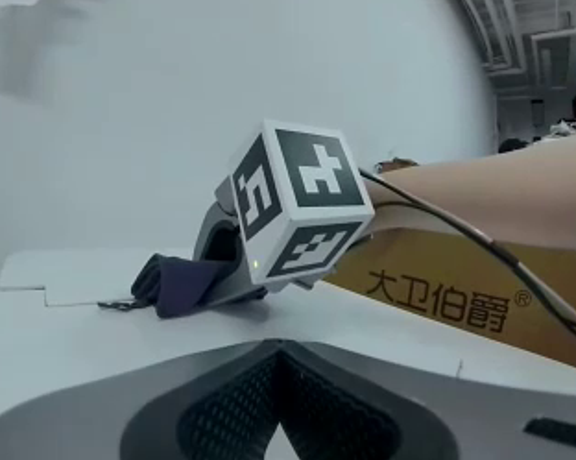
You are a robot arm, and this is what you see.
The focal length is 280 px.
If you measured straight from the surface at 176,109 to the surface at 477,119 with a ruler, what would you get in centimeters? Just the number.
266.9
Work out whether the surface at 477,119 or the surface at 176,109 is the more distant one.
surface at 477,119
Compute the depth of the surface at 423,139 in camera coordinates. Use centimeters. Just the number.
136.3
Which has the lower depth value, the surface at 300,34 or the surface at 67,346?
surface at 67,346
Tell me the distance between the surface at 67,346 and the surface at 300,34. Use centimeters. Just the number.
91.0
